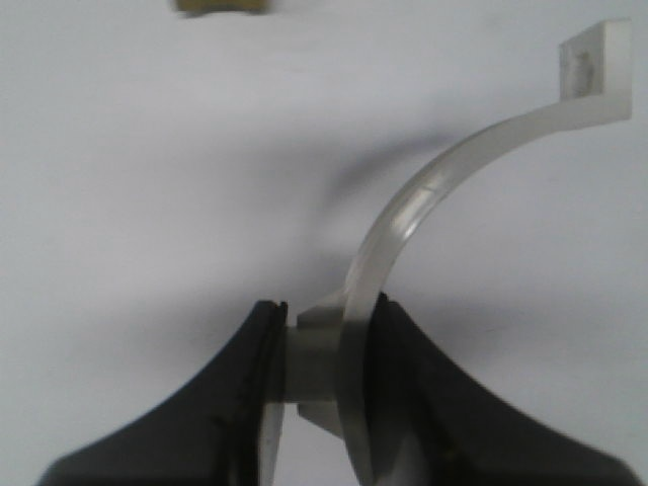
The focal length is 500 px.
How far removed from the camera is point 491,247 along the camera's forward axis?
0.205 meters

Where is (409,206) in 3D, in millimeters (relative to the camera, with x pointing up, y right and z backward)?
(3, 19, -113)

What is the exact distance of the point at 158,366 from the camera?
0.198 meters

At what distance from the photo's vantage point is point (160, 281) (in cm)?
19.6

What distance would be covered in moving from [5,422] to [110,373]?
0.045 metres

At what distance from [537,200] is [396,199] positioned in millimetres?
113

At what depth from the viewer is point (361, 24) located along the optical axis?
197mm

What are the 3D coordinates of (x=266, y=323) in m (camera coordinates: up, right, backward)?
(-0.022, -0.013, -0.108)

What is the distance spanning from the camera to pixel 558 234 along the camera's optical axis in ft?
0.677

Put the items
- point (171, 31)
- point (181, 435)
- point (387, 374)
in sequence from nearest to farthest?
point (181, 435) < point (387, 374) < point (171, 31)

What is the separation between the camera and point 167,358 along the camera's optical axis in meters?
0.198

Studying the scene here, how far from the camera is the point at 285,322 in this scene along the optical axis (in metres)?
0.122

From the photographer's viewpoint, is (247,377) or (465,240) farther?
(465,240)

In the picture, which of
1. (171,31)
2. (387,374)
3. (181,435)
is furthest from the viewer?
(171,31)

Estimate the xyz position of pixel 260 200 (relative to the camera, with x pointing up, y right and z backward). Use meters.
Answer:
(0.008, -0.026, -0.198)

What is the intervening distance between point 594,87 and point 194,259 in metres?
0.147

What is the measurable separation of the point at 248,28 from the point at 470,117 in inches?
3.73

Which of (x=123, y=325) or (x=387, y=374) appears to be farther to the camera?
(x=123, y=325)

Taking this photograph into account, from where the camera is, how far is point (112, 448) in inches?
2.46

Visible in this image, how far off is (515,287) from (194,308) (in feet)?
0.429

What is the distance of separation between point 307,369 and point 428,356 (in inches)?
1.52

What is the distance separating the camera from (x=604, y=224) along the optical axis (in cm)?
20.8
